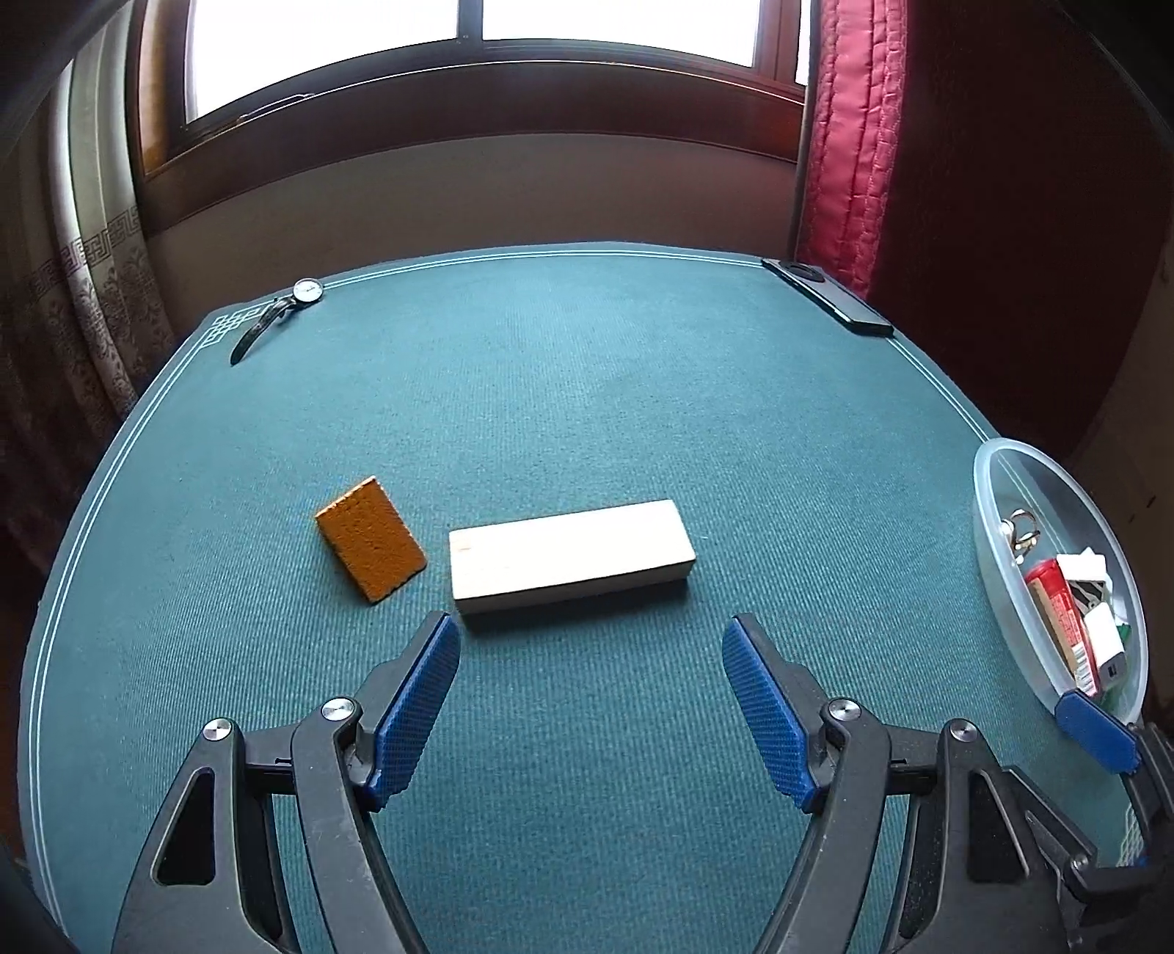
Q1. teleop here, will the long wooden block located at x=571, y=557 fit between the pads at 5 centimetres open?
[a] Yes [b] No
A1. a

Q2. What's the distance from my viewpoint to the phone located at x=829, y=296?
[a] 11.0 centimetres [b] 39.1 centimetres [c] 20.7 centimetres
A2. b

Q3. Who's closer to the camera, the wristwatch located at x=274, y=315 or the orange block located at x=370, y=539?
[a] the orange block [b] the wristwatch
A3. a

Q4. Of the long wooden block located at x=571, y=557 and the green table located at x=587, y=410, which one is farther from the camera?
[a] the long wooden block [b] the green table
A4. b

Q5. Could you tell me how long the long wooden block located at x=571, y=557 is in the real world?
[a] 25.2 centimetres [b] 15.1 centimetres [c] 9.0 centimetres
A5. c

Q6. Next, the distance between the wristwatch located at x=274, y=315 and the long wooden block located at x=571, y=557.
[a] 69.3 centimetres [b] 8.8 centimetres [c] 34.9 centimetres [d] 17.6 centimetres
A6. c

